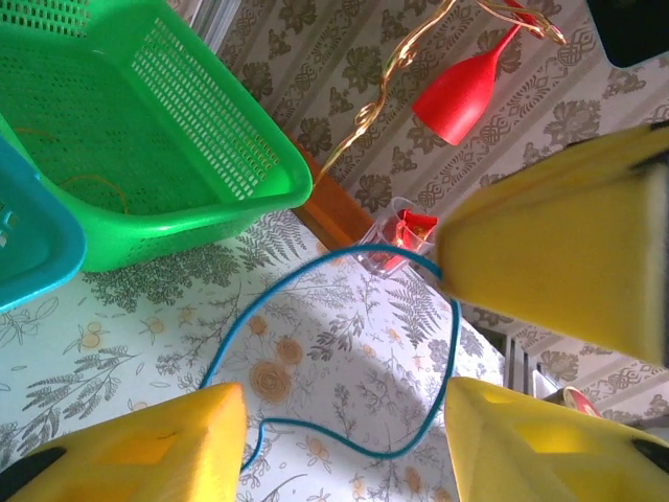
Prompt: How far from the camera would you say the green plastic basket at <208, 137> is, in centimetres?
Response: around 47 centimetres

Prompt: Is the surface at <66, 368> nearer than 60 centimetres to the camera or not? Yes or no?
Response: yes

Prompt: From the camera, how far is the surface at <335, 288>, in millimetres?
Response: around 491 millimetres

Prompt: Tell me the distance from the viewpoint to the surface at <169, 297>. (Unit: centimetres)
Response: around 34 centimetres

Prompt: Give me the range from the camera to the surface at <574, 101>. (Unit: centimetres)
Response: around 54 centimetres

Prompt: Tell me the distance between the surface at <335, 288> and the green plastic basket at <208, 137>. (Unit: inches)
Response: around 9 inches

